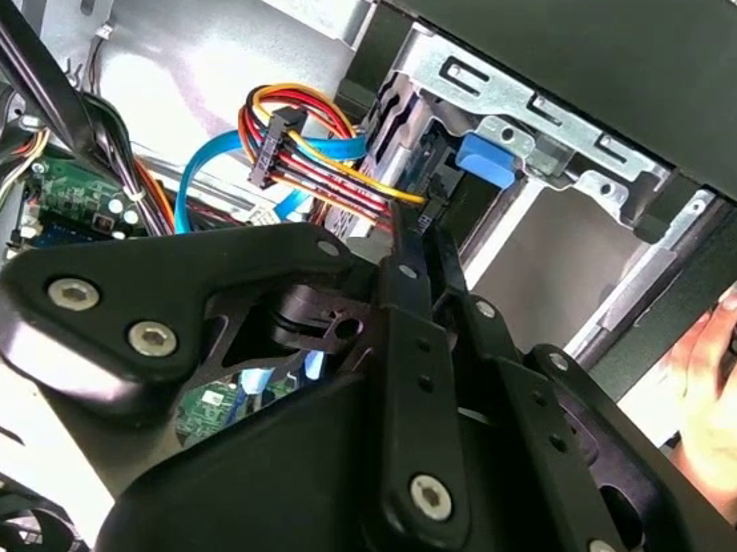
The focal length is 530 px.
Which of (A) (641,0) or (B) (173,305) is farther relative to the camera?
(A) (641,0)

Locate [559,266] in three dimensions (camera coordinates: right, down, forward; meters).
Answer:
(0.085, -0.004, 0.231)

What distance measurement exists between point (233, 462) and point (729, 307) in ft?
1.306

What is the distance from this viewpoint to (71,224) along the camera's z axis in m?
0.306

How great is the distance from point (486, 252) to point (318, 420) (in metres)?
0.107

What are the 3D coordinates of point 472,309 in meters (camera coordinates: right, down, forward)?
(0.024, 0.008, 0.123)

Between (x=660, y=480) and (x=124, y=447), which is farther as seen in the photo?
(x=660, y=480)

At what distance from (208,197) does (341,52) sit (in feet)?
0.372

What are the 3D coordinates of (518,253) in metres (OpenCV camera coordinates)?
(0.078, -0.012, 0.273)

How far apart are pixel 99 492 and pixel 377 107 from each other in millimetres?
198

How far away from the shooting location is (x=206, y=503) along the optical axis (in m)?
0.059

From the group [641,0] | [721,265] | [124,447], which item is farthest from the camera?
[721,265]

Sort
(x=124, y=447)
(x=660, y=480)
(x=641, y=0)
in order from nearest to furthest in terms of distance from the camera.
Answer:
(x=124, y=447) → (x=660, y=480) → (x=641, y=0)

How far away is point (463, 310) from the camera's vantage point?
4.77 inches

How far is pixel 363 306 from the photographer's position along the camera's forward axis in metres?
0.115

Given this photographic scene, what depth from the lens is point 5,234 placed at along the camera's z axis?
1.039 ft

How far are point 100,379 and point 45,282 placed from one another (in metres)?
0.016

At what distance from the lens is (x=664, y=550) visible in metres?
0.082

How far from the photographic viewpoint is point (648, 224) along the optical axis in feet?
0.491

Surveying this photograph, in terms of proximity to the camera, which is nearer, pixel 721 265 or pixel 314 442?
pixel 314 442

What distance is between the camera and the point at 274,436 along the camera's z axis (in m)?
0.071

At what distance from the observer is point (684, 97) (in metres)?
0.128

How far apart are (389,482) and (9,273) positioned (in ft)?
0.184
